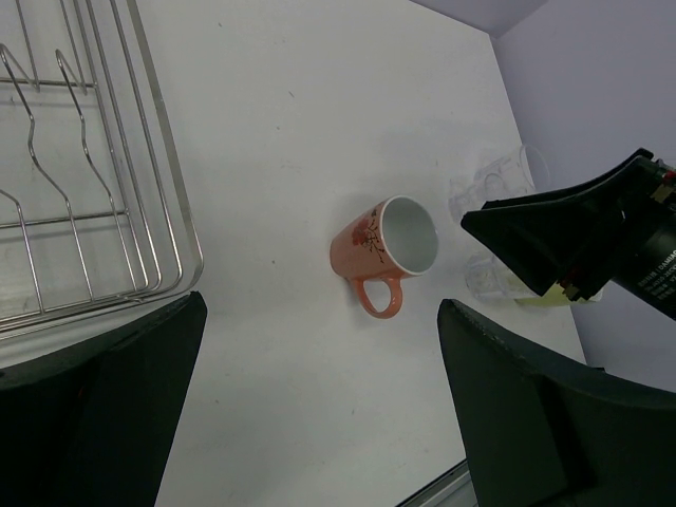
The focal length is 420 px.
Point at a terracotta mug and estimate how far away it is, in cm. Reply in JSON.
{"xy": [381, 254], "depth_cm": 38.4}
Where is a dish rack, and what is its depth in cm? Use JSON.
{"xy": [99, 240], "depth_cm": 33.2}
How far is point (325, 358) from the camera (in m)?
0.432
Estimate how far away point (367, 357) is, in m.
0.463
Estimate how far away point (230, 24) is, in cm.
45.9
